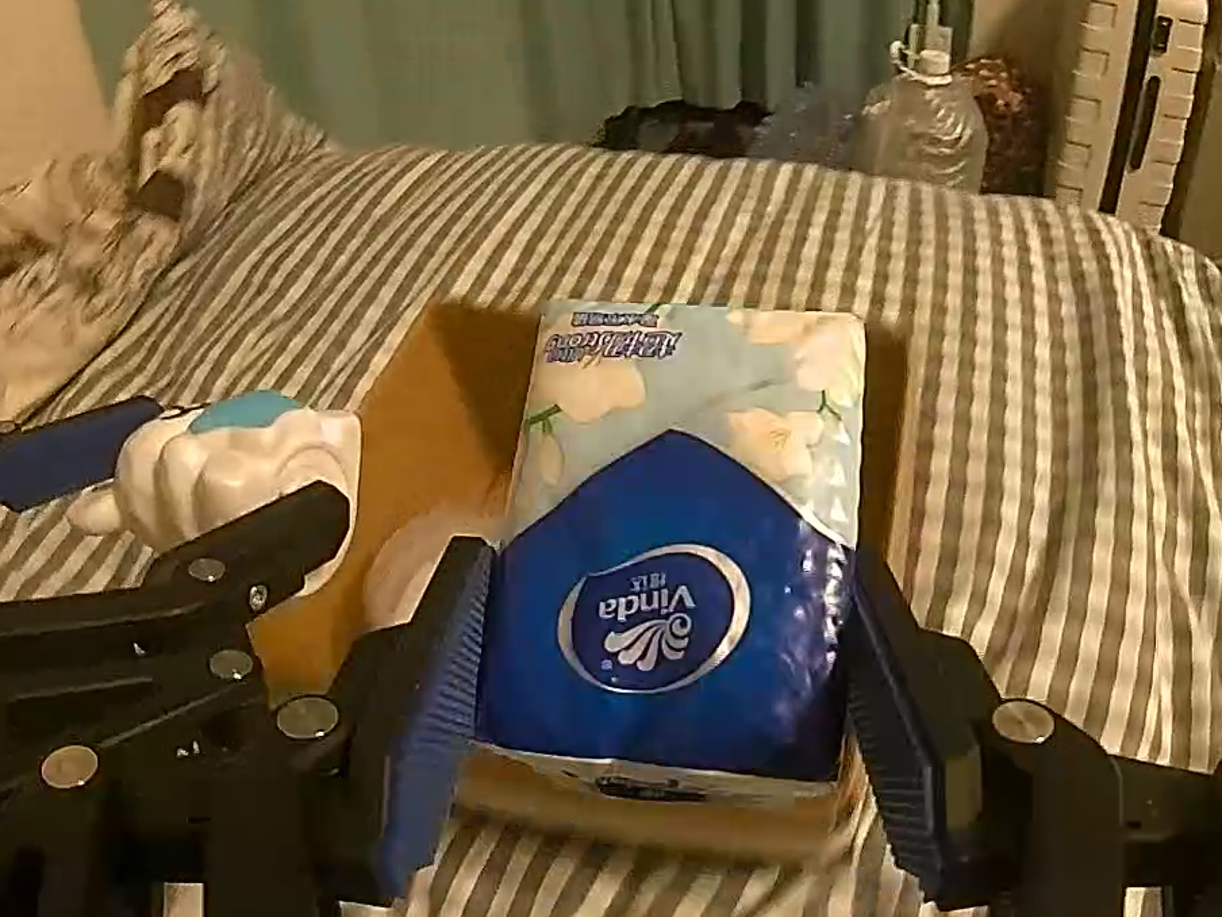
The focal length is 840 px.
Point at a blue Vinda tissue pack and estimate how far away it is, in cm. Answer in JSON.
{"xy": [683, 507], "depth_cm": 10.8}
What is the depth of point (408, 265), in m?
0.571
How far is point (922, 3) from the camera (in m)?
1.976
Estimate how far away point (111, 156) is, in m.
0.583
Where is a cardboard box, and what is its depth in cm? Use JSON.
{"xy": [444, 409], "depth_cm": 39.1}
